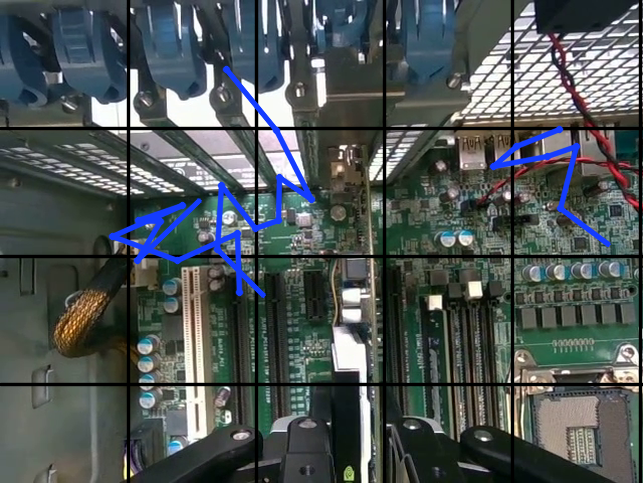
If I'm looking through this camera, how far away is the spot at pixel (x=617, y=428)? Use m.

0.205 m

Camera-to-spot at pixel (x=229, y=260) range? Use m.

0.212 m

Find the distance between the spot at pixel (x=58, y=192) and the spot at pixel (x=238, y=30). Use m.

0.122 m

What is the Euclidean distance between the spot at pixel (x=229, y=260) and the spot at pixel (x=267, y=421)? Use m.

0.088 m

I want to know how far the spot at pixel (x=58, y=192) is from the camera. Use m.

0.165 m

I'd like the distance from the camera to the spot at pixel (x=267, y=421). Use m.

0.208 m

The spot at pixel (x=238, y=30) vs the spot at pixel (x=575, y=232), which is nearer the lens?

The spot at pixel (x=238, y=30)

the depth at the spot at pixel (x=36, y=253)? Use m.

0.151 m

